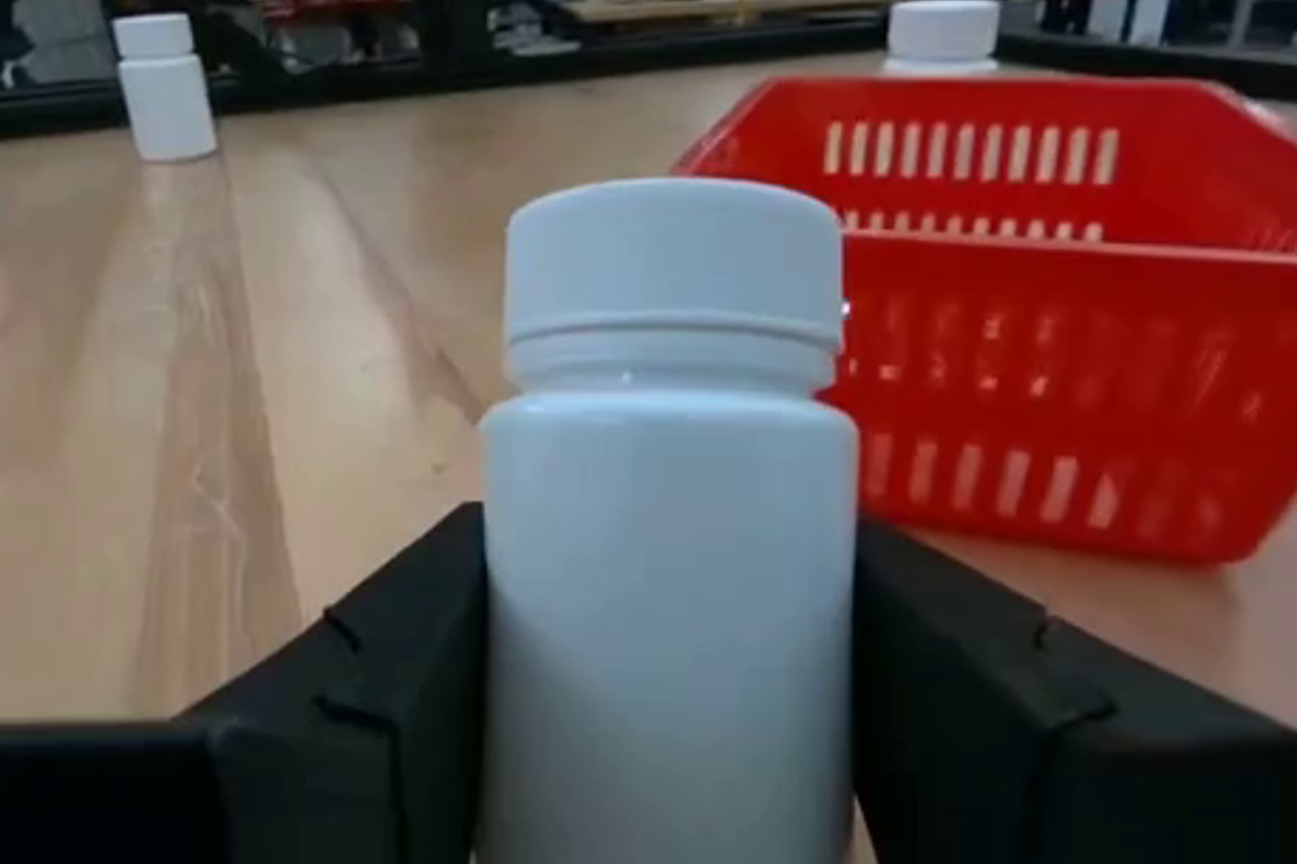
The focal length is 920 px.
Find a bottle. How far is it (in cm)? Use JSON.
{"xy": [672, 460], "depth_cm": 8.0}
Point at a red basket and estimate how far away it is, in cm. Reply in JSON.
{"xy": [1142, 293], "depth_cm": 12.5}
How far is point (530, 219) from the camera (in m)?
0.091
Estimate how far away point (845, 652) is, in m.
0.088
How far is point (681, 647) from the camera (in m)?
0.080
